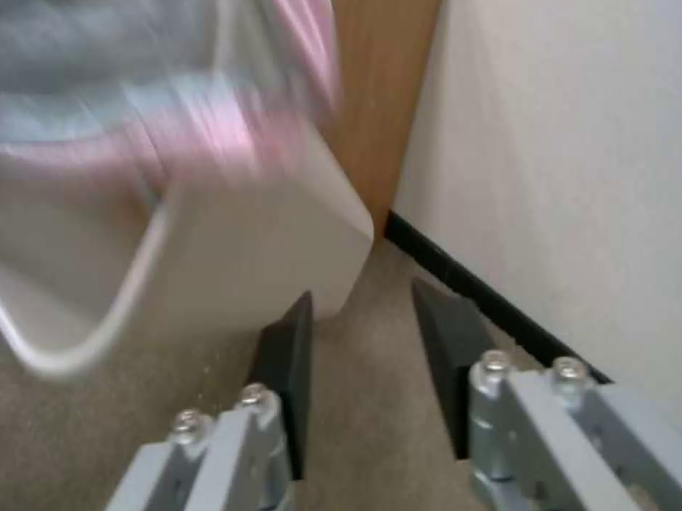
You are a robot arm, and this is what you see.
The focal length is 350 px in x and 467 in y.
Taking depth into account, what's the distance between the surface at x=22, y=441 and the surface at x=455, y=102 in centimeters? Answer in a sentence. The real-world distance between the surface at x=22, y=441 and the surface at x=455, y=102 is approximately 73.5 cm.
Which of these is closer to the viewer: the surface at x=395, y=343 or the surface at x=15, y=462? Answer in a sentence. In this photo, of the surface at x=395, y=343 and the surface at x=15, y=462, the one closer to the camera is the surface at x=15, y=462.
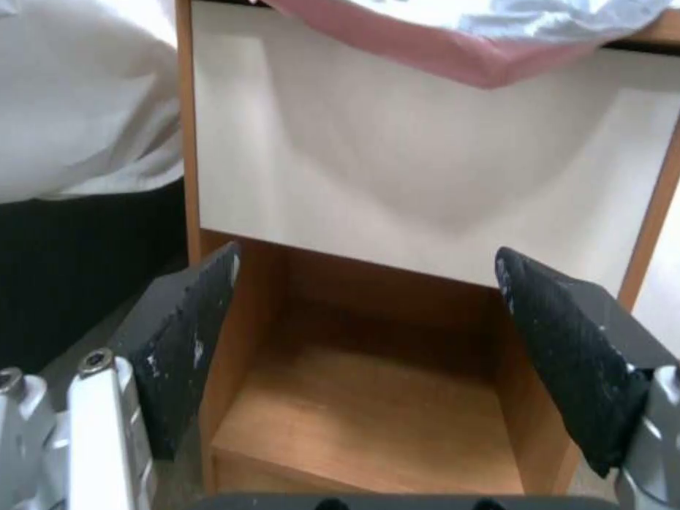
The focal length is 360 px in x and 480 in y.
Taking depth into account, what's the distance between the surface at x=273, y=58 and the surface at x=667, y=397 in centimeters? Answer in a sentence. The real-world distance between the surface at x=273, y=58 and the surface at x=667, y=397 is approximately 27.7 cm.
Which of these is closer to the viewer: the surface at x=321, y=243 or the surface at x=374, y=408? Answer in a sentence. In this photo, of the surface at x=321, y=243 and the surface at x=374, y=408, the one closer to the camera is the surface at x=321, y=243.
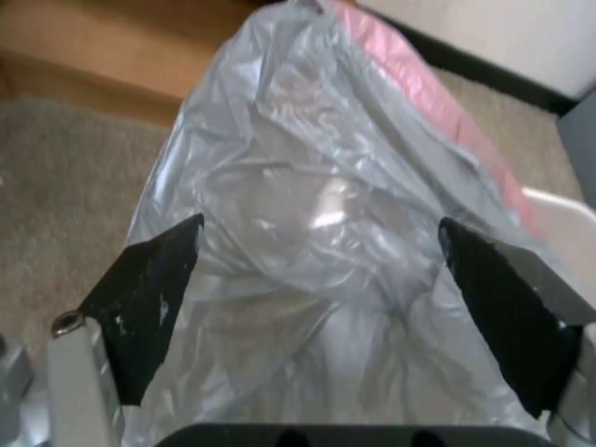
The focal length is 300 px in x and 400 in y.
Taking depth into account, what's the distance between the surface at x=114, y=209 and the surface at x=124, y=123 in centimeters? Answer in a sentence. The real-world distance between the surface at x=114, y=209 and the surface at x=124, y=123 is approximately 10.2 cm.
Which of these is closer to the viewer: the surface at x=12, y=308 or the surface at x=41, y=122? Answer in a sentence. In this photo, of the surface at x=12, y=308 and the surface at x=41, y=122, the one closer to the camera is the surface at x=12, y=308.
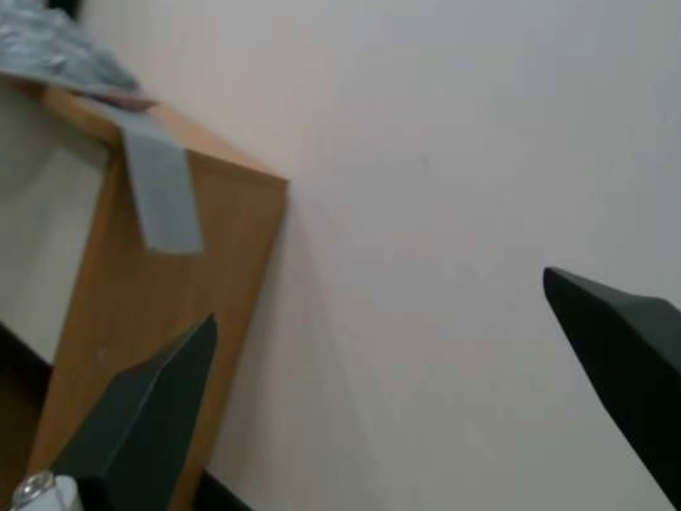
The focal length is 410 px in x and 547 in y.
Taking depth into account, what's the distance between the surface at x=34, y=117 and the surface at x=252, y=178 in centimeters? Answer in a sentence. The real-world distance between the surface at x=34, y=117 and the surface at x=252, y=178 is approximately 23.0 cm.
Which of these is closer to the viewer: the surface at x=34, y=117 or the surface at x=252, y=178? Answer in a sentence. In this photo, of the surface at x=34, y=117 and the surface at x=252, y=178, the one closer to the camera is the surface at x=34, y=117.
